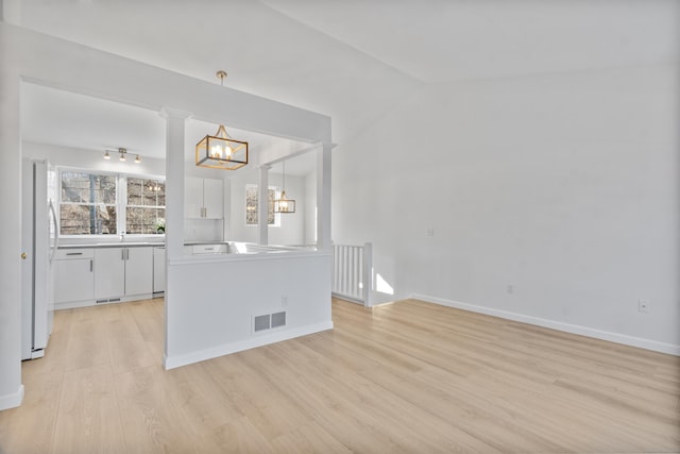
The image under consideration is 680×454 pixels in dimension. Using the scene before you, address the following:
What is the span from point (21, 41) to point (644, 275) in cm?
546

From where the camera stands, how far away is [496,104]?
13.8ft

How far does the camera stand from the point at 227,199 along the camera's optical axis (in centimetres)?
654

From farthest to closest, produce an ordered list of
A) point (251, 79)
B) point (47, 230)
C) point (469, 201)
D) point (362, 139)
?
1. point (362, 139)
2. point (469, 201)
3. point (251, 79)
4. point (47, 230)

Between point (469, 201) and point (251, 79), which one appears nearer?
point (251, 79)

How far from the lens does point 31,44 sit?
7.14 ft

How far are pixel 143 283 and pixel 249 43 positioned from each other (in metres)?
4.02

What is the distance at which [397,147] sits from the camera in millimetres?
5570

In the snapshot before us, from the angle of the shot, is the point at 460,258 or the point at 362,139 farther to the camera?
the point at 362,139

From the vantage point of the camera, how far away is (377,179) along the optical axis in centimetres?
599

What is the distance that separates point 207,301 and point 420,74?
12.8 feet

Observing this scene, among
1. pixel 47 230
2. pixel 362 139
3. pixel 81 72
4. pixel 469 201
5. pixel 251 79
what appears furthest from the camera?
pixel 362 139

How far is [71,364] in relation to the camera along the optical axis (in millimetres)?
2781

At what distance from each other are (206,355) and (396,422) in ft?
5.92

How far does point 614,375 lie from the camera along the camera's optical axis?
2580 mm

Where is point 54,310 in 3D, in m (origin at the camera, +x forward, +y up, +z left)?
(4.47, -1.16, 3.94)

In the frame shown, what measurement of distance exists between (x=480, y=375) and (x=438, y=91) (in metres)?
3.94

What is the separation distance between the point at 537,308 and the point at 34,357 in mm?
5187

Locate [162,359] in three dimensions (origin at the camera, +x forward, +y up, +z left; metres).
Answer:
(2.89, -1.18, 1.59)

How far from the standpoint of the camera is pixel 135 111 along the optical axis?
3.99m

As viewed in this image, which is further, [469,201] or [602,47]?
[469,201]

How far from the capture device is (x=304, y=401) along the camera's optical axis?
7.19ft

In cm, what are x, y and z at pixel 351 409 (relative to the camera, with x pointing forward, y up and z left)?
(209, -118, -7)
